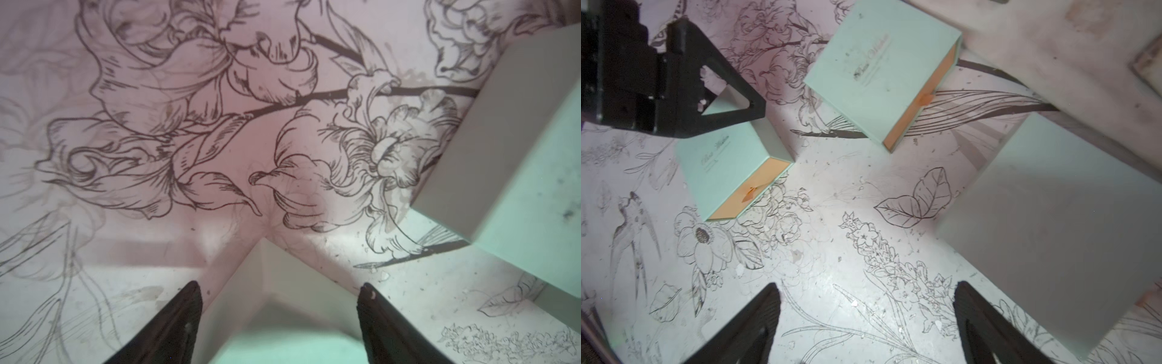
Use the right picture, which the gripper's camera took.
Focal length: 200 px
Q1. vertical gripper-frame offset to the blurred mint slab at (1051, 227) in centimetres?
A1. up 1.4 centimetres

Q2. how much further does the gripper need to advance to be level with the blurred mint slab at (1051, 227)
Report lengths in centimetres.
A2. ~2.9 centimetres

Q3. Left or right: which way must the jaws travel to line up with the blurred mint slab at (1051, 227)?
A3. right

